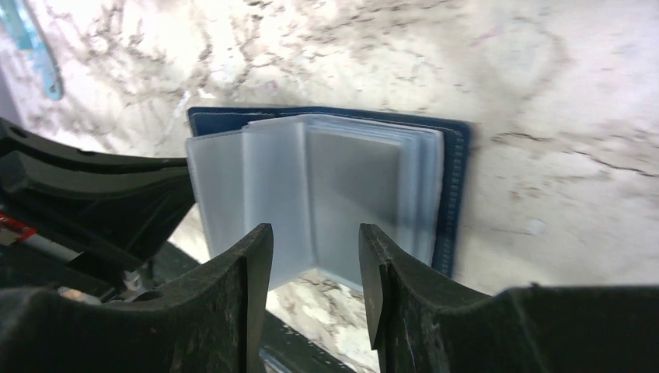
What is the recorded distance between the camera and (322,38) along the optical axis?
162 millimetres

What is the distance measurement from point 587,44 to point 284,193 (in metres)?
0.138

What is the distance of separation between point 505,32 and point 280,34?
109 mm

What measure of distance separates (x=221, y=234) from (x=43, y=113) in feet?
1.521

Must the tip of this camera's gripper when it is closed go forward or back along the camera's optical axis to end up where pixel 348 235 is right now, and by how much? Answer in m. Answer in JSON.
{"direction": "forward", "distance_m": 0.033}

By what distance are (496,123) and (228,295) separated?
0.374 feet

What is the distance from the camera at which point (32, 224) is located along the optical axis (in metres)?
0.145

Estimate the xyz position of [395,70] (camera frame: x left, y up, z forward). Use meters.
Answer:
(-0.028, 0.052, 0.147)

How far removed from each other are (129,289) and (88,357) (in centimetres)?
19.5

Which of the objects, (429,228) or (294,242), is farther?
(294,242)

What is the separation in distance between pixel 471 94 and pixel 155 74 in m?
0.234

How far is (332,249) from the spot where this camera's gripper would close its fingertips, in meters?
0.047

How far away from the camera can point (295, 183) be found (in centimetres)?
18.2

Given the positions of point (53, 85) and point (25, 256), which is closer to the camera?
point (25, 256)

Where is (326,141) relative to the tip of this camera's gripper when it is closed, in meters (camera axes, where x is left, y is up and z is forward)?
(-0.004, 0.042, 0.019)

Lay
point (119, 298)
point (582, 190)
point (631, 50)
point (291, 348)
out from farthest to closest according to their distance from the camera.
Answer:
point (291, 348), point (119, 298), point (582, 190), point (631, 50)

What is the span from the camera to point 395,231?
16.3cm

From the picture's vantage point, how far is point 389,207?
160 millimetres

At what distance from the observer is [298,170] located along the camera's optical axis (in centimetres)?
18.0

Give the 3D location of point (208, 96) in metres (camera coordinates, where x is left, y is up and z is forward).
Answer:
(0.084, 0.063, 0.230)

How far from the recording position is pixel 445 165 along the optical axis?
0.481ft

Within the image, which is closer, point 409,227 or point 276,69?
point 409,227

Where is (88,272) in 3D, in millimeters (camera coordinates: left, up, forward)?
(134, -46, 183)

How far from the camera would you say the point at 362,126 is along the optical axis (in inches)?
6.29

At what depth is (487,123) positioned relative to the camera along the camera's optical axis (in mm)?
133

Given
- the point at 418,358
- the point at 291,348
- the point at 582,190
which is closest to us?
the point at 418,358

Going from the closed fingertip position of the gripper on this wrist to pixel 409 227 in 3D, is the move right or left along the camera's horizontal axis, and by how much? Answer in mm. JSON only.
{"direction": "right", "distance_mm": 43}
